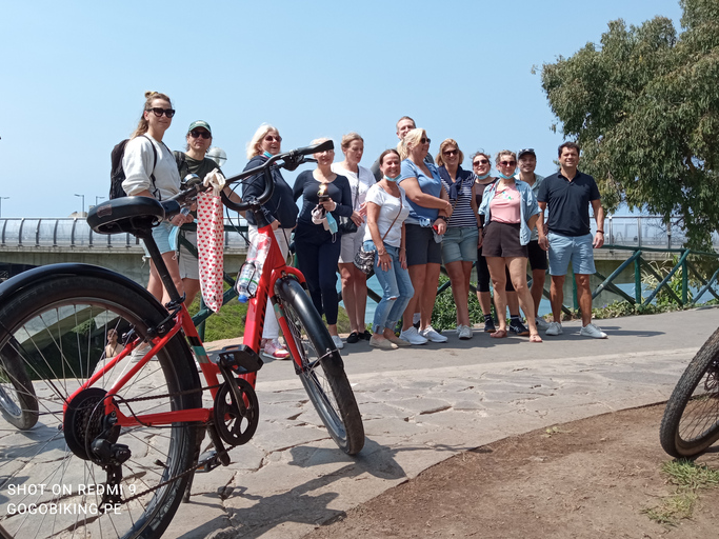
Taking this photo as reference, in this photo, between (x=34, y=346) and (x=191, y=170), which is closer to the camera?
(x=34, y=346)

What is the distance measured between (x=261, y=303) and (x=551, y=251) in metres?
5.50

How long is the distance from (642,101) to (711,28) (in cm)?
261

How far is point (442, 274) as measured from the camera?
40.2ft

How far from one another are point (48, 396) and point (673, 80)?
2194cm

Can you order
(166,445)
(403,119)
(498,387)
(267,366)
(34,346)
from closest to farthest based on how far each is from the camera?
(34,346) < (166,445) < (498,387) < (267,366) < (403,119)

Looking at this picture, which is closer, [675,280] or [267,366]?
[267,366]

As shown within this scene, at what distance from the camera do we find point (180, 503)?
275 centimetres

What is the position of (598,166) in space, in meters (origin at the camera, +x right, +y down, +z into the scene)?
(7.40, -3.18, 22.81)

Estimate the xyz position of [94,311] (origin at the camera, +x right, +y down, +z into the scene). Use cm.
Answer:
(-86, 14, 235)

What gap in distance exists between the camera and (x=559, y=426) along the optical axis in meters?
3.90

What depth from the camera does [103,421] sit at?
7.42ft

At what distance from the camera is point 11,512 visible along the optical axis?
219 centimetres

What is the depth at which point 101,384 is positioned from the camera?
233 cm

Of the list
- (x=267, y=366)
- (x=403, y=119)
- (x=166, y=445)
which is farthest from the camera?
(x=403, y=119)

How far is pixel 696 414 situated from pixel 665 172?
64.7 ft

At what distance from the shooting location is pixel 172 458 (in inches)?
102

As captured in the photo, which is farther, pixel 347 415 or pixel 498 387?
pixel 498 387

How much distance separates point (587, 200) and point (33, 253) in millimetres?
35124

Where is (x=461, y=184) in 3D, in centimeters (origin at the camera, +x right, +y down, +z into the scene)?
(108, -90, 777)

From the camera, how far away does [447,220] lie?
24.3ft

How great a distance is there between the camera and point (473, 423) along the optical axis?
3.97 m

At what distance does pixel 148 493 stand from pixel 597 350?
17.9 feet
